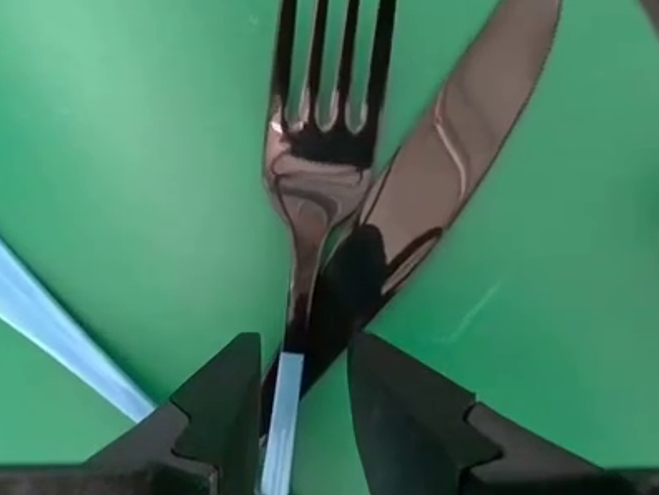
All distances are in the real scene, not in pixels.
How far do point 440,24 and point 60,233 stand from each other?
100 millimetres

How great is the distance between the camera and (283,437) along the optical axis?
11.3 centimetres

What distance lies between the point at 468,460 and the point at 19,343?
108 mm

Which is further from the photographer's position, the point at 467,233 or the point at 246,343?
the point at 467,233

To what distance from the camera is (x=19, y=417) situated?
0.120m

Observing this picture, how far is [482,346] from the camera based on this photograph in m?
0.123

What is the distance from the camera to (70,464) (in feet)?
0.388

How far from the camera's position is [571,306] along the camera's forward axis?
0.407 feet

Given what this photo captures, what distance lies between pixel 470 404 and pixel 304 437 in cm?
5.4

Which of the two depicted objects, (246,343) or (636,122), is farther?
(636,122)

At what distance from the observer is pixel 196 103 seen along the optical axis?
4.93 inches

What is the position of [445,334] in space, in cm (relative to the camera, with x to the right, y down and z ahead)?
(2.5, 1.9, 12.3)

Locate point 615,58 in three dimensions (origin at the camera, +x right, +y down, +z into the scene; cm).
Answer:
(6.2, -4.1, 12.7)

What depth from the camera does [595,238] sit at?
0.125m

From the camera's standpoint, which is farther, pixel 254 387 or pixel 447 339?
pixel 447 339

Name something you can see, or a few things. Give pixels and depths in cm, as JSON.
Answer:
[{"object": "metal knife", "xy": [442, 147], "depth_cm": 12.0}, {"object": "light blue plastic handle", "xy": [283, 424], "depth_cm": 11.3}]

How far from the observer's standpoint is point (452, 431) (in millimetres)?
68

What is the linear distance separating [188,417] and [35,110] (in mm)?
97
